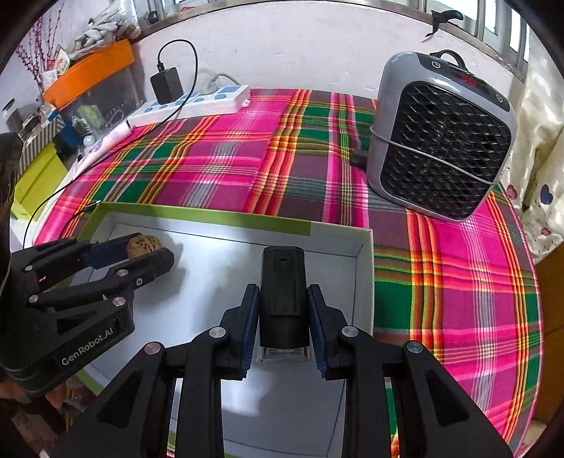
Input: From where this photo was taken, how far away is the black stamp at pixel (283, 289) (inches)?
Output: 4.3 inches from the camera.
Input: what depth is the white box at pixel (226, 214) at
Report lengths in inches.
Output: I'd estimate 5.4 inches.
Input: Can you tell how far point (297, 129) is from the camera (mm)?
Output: About 253 millimeters from the camera.
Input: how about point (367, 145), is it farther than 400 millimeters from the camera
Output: no
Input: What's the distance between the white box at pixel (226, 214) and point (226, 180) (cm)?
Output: roughly 7.9 centimeters
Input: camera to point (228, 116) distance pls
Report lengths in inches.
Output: I'd estimate 11.4 inches.
